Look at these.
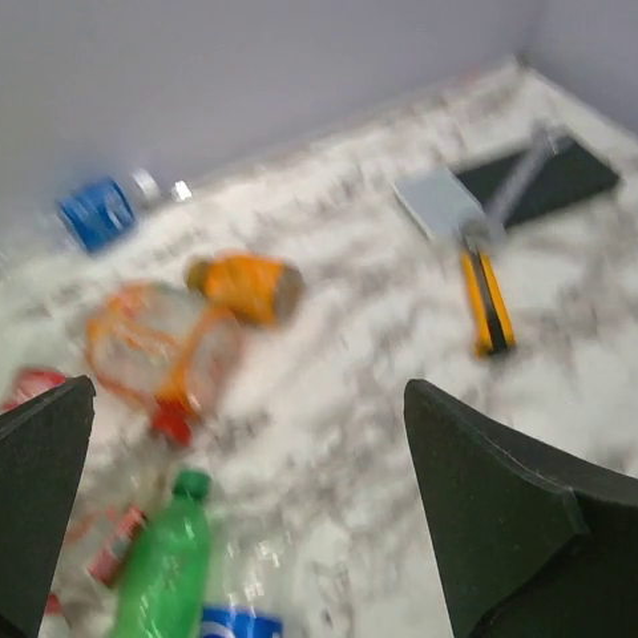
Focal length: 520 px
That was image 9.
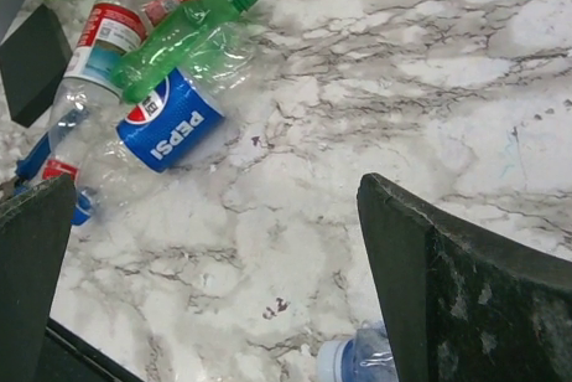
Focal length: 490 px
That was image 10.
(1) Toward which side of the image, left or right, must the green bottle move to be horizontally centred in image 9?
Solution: Right.
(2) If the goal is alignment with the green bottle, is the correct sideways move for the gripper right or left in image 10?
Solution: Left.
